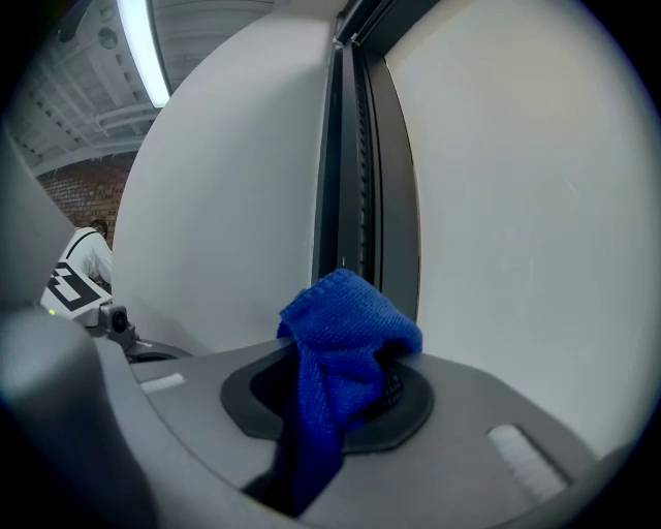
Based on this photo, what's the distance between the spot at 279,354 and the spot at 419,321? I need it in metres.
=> 0.14
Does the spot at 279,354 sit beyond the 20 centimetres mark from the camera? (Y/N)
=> N
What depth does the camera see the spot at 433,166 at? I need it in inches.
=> 5
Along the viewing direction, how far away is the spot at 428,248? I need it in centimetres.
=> 15
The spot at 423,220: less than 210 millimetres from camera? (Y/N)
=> Y
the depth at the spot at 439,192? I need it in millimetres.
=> 133
